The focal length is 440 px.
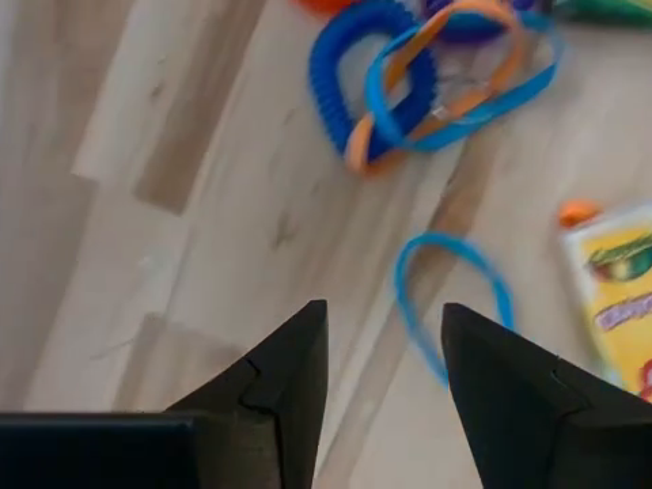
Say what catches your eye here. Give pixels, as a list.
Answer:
- thin blue band (451, 295)

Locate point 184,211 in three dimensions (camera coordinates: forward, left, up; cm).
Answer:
(17.1, 5.4, 1.3)

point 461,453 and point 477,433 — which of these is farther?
point 461,453

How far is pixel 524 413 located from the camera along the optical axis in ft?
0.210

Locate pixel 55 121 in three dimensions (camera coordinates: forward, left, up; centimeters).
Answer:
(16.8, 10.2, 4.6)

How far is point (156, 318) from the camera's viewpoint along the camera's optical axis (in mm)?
176

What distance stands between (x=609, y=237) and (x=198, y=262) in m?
0.152

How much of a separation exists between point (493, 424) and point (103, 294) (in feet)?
0.506

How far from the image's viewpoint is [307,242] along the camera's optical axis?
171 millimetres

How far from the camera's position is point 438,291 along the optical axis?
0.564ft

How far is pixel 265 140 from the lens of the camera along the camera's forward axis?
0.167 m

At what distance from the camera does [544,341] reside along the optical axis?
0.566 ft

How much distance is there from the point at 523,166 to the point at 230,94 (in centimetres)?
11.4

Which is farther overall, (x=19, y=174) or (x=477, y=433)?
(x=19, y=174)

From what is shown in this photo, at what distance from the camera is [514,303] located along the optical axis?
17.1 centimetres

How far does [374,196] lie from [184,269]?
0.260 ft

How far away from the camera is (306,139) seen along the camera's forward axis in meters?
0.167
